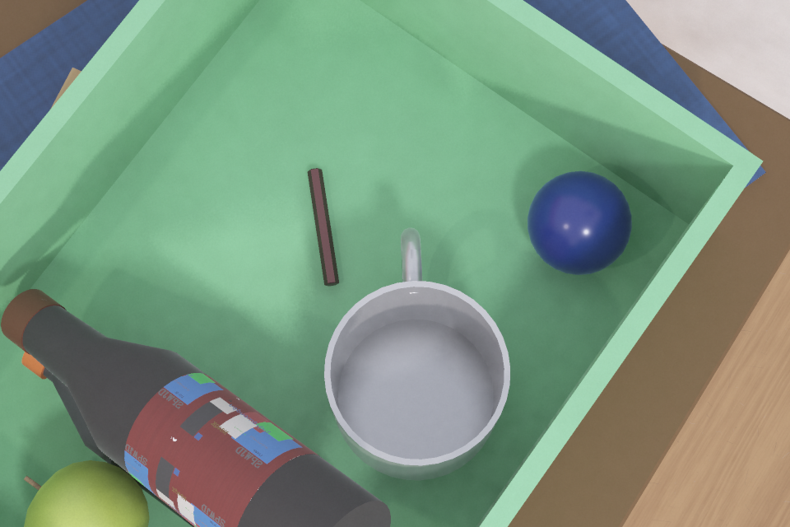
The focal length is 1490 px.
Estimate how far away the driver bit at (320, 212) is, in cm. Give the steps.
True size ≈ 6.8 cm
Edge pixels: (314, 168), (332, 285)
Apparent size = √((332 - 314)² + (285 - 168)²) = 118 px
Depth = focal length × true size / apparent size = 1490 × 6.8 / 118 = 85.9 cm
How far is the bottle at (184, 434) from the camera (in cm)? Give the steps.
True size ≈ 5.9 cm
Edge pixels: (146, 487), (221, 385)
Apparent size = √((221 - 146)² + (487 - 385)²) = 127 px
Depth = focal length × true size / apparent size = 1490 × 5.9 / 127 = 69.2 cm
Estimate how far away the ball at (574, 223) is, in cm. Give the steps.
True size ≈ 5.5 cm
Edge pixels: (527, 223), (631, 223)
Apparent size = 631 - 527 = 104 px
Depth = focal length × true size / apparent size = 1490 × 5.5 / 104 = 78.8 cm
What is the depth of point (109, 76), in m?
0.750
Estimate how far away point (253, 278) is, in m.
0.840
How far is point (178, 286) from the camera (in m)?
0.839
